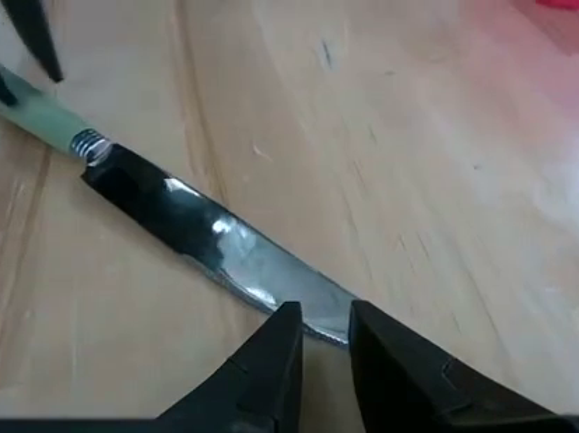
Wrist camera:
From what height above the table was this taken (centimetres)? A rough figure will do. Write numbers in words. Eleven centimetres.
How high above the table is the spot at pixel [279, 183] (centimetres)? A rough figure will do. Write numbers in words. Zero centimetres.
